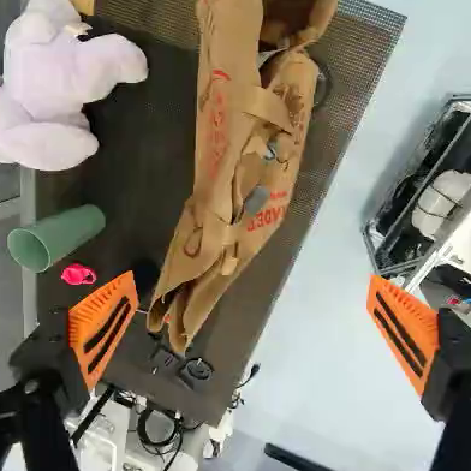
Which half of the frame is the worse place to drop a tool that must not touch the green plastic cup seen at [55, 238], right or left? Left
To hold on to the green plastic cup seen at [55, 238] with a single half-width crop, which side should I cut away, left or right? Right
